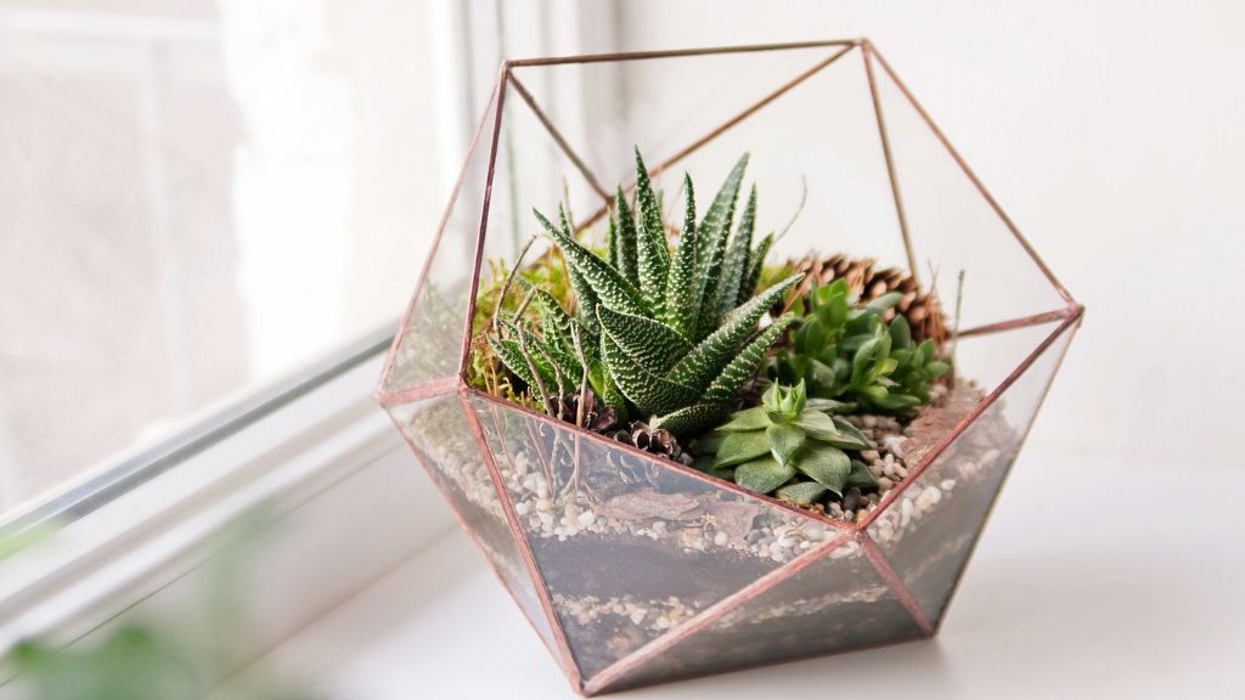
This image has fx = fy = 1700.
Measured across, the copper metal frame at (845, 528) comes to 197 mm.
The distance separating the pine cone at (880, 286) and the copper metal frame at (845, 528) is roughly 138 mm.
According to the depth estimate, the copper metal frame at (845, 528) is 448 mm from the camera.
